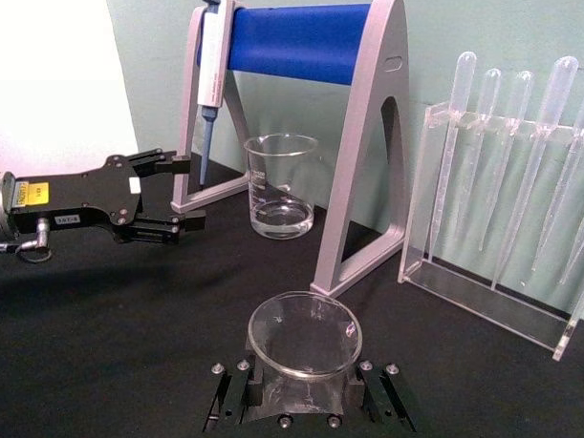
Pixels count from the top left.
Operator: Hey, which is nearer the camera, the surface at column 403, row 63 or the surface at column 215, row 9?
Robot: the surface at column 403, row 63
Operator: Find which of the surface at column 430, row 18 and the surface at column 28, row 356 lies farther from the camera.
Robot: the surface at column 430, row 18
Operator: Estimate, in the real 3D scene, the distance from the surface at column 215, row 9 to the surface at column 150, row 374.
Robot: 15.0 in
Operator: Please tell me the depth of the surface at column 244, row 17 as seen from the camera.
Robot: 16.7 in
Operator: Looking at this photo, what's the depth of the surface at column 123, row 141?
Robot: 40.3 in
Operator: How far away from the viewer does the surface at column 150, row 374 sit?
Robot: 12.0 in
